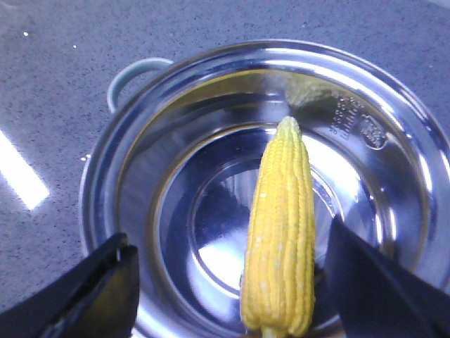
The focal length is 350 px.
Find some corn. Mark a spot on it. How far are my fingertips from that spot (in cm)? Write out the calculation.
Where the fingertips would meet: at (231, 255), depth: about 11.7 cm
Corn: at (277, 292), depth: about 18.9 cm
Ahead = object depth - fingertip depth = 18.9 - 11.7 = 7.2 cm
Right of the fingertips: about 2.7 cm
Down from the fingertips: about 4.0 cm
Straight-line distance = sqrt(ahead^2 + right^2 + down^2) = sqrt(7.2^2 + 2.7^2 + 4.0^2) = 8.7 cm
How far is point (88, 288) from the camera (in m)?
0.082
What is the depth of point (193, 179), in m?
0.334
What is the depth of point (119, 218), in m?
0.235
